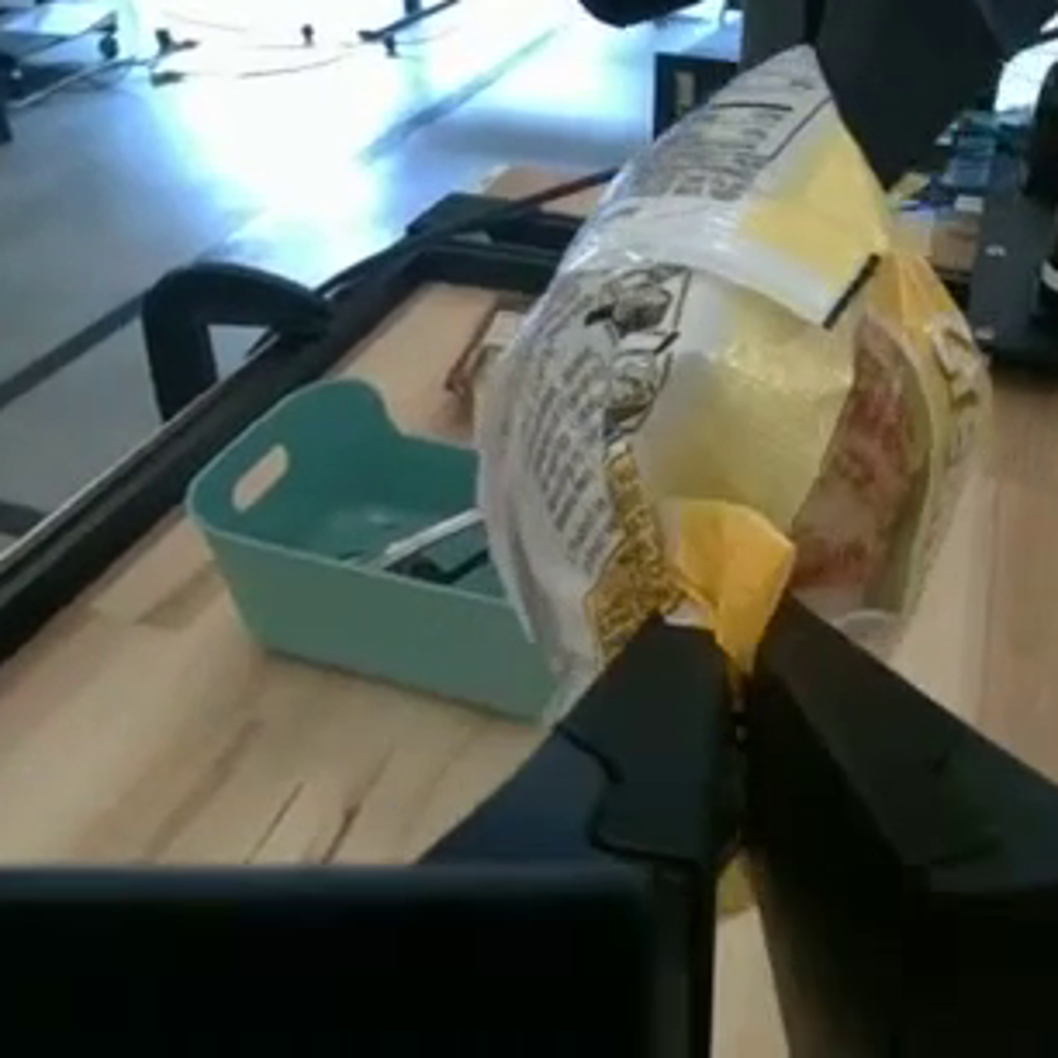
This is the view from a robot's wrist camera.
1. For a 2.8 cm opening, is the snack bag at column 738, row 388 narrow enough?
no
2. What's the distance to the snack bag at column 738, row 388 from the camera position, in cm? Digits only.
10.3
